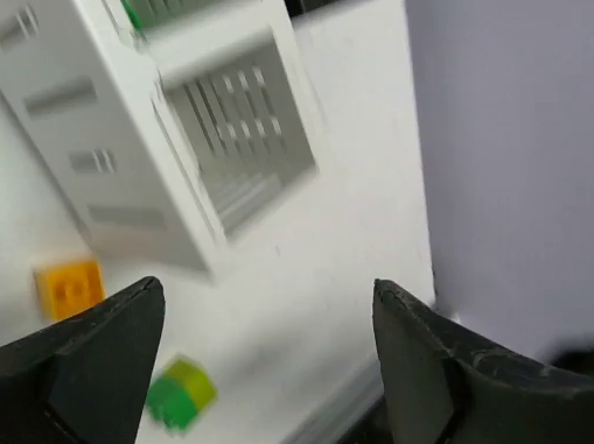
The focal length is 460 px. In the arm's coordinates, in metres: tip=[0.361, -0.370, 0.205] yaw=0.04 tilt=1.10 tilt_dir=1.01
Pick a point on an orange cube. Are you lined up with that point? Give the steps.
Orange cube: at (70, 288)
Spot straight below the gripper: (45, 251)
Gap right in the picture ≈ 0.006 m
Gap up in the picture ≈ -0.021 m
Picture right, in the arm's axes = (cos(yaw), sin(yaw)) = (cos(0.04), sin(0.04)) = (0.999, 0.040)
Picture up, in the arm's axes = (-sin(yaw), cos(yaw)) = (-0.040, 0.999)
Move = gap right × picture right + gap up × picture up = 0.006 × (0.999, 0.040) + (-0.021) × (-0.040, 0.999) = (0.007, -0.021) m
Goal = tip + move = (0.361, -0.370) + (0.007, -0.021) = (0.368, -0.391) m
Distance to move = √(0.007² + (-0.021)²) = 0.022 m
Lined up (within 0.02 m)? 0.022 ≥ 0.02, so no
